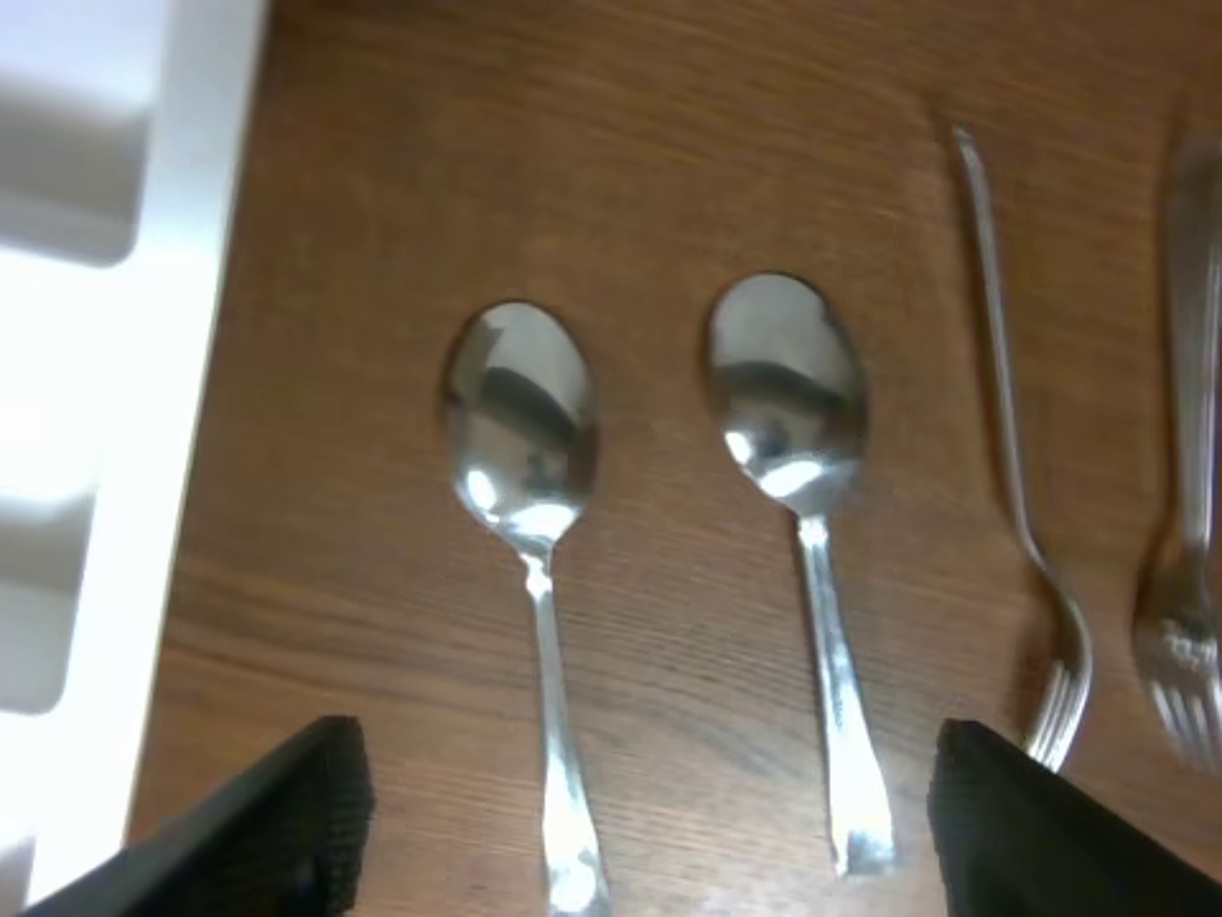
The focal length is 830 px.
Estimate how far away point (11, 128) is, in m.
0.210
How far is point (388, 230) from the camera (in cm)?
22.5
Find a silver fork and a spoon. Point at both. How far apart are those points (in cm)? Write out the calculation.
Silver fork: at (1177, 648), depth ≈ 25.9 cm
Spoon: at (787, 373), depth ≈ 23.8 cm
Difference in the image plane ≈ 15.3 cm
Depth difference = 25.9 - 23.8 = 2.1 cm
Straight-line distance = sqrt(difference in the image plane^2 + depth difference^2) = sqrt(15.3^2 + 2.1^2) = 15.4 cm
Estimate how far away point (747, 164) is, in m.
0.231
